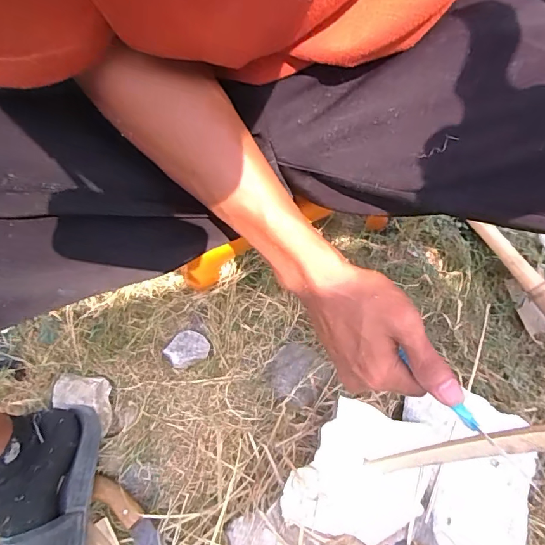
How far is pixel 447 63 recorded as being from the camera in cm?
30.5

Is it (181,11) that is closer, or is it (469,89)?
(181,11)

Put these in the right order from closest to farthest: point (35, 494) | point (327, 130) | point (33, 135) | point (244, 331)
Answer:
1. point (33, 135)
2. point (327, 130)
3. point (35, 494)
4. point (244, 331)

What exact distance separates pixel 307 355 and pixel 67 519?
1.141ft

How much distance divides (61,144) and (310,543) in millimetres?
432

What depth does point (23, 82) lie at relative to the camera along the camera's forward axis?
0.238 meters

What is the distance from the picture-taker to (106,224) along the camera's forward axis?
0.325 m

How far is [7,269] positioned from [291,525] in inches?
14.25

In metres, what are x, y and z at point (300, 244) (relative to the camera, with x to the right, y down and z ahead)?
(0.019, -0.018, 0.300)

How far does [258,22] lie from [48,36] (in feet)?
0.353

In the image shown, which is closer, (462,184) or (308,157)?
(462,184)

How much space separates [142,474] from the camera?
0.599 metres

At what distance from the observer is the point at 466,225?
65.5 cm

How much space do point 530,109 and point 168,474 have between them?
59.3 cm

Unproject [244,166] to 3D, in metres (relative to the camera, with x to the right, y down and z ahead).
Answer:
(-0.018, -0.070, 0.294)

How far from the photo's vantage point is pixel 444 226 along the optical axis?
663mm

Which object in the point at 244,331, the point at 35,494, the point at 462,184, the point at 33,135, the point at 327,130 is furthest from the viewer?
the point at 244,331

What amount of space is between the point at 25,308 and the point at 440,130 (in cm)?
31.9

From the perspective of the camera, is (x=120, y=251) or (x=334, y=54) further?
(x=120, y=251)

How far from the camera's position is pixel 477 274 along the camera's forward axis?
0.647m

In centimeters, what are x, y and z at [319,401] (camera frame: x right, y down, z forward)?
(6.1, 16.9, 56.6)

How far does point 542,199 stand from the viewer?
28.7 centimetres

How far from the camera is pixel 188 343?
0.628 m
